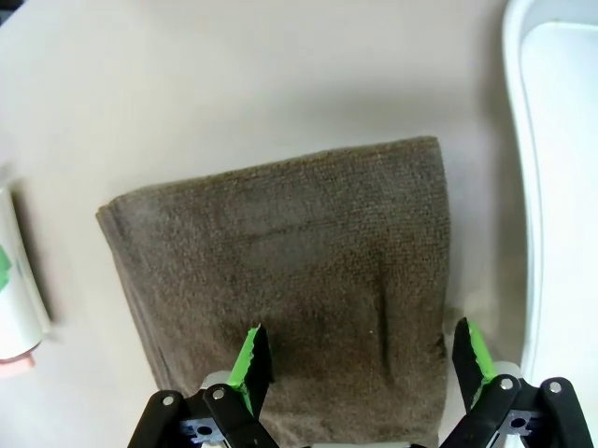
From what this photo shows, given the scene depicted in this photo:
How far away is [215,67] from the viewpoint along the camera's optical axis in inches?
5.39

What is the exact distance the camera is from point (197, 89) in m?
0.14

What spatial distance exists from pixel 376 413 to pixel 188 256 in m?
0.12

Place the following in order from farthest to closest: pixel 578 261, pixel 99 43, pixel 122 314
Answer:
pixel 122 314 > pixel 99 43 > pixel 578 261

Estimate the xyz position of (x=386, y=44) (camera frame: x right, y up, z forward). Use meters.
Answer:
(0.037, 0.077, 0.121)

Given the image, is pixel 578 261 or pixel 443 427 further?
pixel 443 427

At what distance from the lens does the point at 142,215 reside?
5.95 inches

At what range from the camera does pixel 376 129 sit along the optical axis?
0.13m

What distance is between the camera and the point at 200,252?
150mm

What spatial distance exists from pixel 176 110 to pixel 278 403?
14.9 centimetres

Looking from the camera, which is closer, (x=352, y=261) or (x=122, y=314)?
(x=352, y=261)

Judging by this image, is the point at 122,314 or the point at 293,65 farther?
the point at 122,314

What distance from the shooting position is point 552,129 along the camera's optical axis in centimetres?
11.3

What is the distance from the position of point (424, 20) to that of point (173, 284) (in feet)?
0.54

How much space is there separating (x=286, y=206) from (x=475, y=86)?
9.4 centimetres

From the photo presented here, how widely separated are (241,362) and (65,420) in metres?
0.27

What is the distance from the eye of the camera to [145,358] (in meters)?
0.18

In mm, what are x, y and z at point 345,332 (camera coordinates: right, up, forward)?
(22, -43, 142)

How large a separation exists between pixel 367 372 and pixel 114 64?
0.20 metres

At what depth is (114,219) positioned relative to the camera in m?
0.15

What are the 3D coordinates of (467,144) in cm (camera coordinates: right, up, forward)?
(7.0, 3.6, 12.3)

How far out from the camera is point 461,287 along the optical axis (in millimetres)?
136

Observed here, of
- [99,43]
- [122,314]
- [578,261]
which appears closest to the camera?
[578,261]
